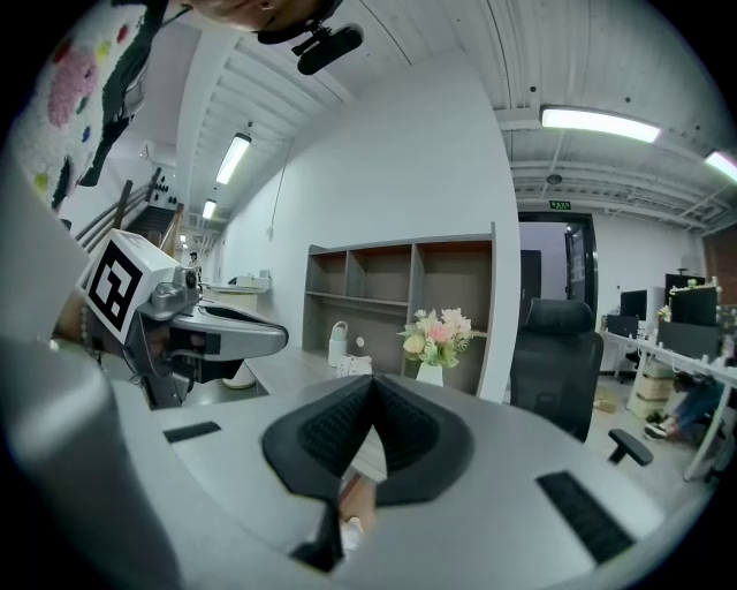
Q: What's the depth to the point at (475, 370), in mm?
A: 539 millimeters
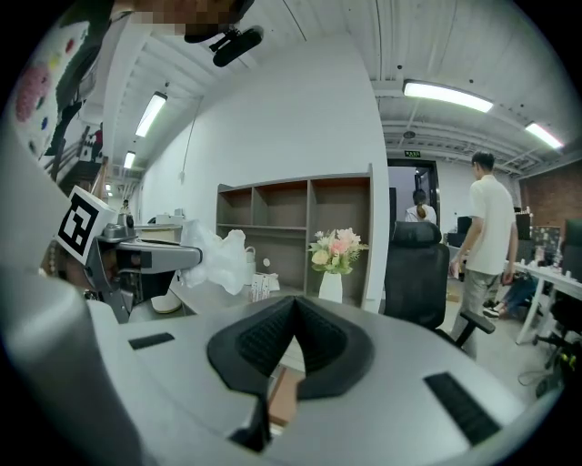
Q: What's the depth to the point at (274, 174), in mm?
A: 775 millimeters
